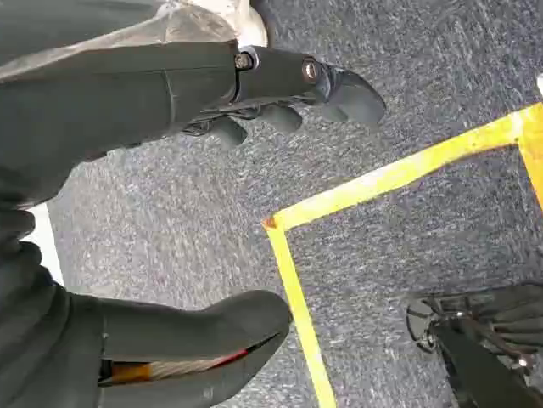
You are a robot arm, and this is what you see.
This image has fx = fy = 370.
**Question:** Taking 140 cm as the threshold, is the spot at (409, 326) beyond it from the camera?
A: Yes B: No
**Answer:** B

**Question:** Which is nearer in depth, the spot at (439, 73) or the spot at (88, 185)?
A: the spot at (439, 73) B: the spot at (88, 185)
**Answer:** A

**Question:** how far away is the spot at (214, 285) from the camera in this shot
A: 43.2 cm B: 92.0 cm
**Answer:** B

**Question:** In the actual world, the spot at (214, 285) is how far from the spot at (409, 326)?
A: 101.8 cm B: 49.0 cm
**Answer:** B

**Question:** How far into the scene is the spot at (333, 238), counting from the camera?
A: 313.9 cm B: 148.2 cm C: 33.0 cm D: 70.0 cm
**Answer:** D

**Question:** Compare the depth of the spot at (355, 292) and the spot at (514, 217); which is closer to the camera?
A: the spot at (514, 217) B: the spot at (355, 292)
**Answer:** A

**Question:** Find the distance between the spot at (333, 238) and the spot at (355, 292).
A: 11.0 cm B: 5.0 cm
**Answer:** A

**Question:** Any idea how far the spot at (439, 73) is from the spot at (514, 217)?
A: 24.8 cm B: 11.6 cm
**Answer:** A

